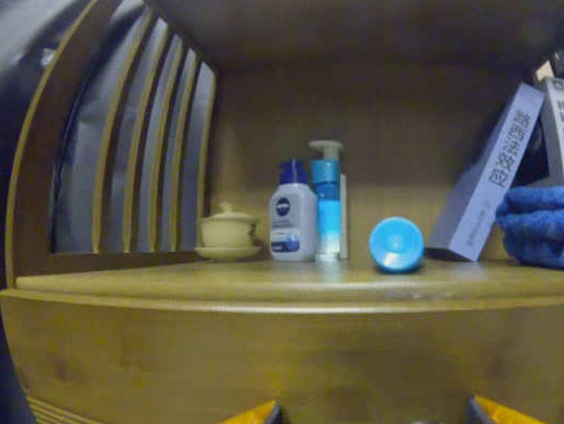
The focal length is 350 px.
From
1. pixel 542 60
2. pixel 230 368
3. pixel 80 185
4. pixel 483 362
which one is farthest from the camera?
pixel 80 185

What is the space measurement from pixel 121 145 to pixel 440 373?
1.233 ft

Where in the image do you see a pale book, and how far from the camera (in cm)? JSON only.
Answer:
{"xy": [486, 176], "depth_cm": 31.4}

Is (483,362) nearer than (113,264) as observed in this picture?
Yes

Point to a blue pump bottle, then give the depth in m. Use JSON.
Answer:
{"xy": [327, 201], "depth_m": 0.436}

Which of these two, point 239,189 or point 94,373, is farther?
point 239,189

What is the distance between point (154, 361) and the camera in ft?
0.474

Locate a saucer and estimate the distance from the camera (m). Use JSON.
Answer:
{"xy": [227, 254], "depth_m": 0.425}

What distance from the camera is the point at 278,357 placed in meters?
0.131

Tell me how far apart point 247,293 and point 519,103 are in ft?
1.207

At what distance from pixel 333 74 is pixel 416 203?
0.279m

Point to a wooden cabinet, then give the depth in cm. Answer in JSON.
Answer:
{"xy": [128, 378], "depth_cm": 14.8}

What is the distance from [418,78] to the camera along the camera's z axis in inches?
20.17

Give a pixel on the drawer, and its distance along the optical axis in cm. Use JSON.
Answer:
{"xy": [346, 378], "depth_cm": 12.3}

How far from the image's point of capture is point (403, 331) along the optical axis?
0.396 ft

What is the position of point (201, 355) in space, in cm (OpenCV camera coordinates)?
(-3.8, 6.7, 13.9)

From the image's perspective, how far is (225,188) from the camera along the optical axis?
0.547 metres

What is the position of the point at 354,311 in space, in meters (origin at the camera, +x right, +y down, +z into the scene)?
(0.027, 0.043, 0.126)

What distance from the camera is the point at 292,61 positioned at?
0.541 m

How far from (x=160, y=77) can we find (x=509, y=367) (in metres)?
0.476

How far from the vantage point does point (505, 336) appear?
0.110 meters

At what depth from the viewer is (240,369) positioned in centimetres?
13.4

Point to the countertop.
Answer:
(162,282)
